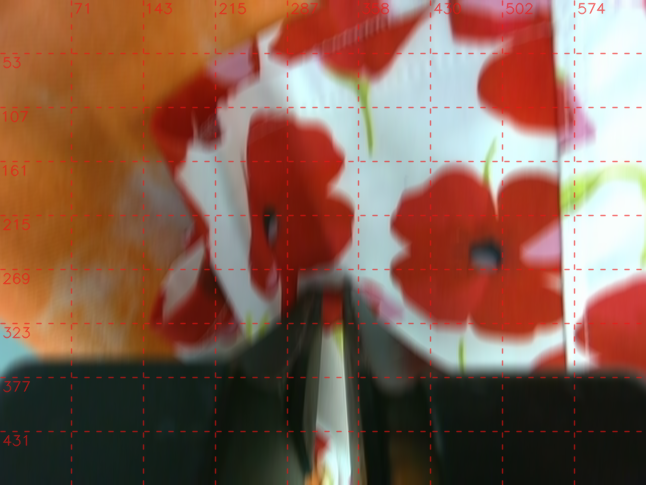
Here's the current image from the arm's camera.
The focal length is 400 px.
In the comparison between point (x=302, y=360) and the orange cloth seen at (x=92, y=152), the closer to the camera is point (x=302, y=360).
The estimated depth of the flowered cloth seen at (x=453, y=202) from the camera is 13 cm.
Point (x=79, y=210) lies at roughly 11 cm from the camera.
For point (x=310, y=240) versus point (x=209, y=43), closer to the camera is point (x=209, y=43).
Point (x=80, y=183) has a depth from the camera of 11 cm.
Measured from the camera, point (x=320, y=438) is 15 cm away.
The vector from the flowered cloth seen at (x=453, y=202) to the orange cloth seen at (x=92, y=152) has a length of 11 cm.
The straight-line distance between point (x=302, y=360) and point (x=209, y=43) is 10 cm.
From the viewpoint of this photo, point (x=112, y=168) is 12 cm away.
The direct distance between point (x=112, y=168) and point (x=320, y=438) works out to 12 cm.
